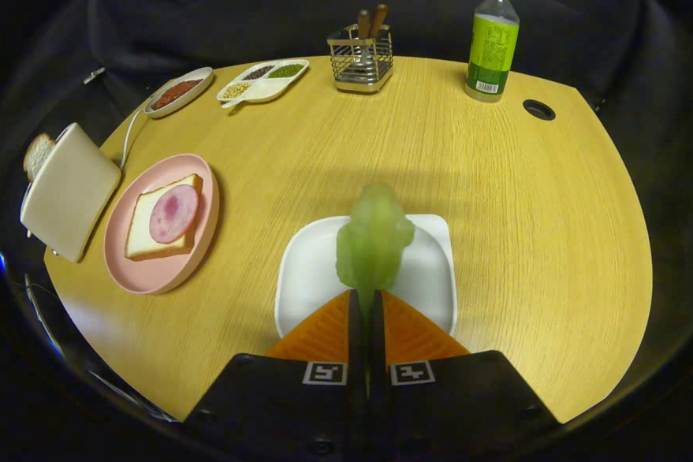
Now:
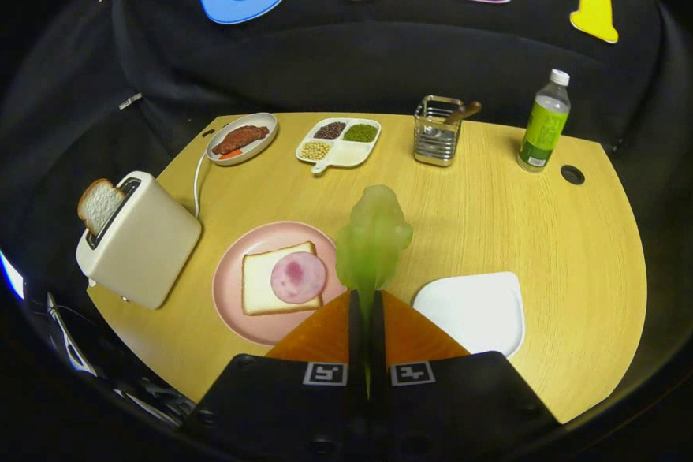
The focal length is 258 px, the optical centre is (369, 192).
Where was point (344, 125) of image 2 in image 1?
[272, 67]
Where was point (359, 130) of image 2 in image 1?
[285, 69]
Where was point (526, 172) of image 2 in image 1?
[475, 101]
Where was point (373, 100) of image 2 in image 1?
[310, 45]
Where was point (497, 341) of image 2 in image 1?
hidden
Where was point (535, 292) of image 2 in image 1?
[481, 246]
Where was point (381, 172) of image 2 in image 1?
[296, 103]
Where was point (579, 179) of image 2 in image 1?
[547, 115]
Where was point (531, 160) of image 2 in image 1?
[480, 85]
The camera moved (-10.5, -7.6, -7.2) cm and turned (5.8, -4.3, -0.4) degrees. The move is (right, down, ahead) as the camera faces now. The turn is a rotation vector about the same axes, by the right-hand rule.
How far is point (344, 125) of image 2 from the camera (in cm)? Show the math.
In image 1: (272, 67)
Lens distortion: too large to triangulate
Depth by eye ≈ 56.2 cm
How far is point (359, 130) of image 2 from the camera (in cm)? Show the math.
In image 1: (285, 69)
Lens distortion: too large to triangulate
Depth by eye ≈ 53.9 cm
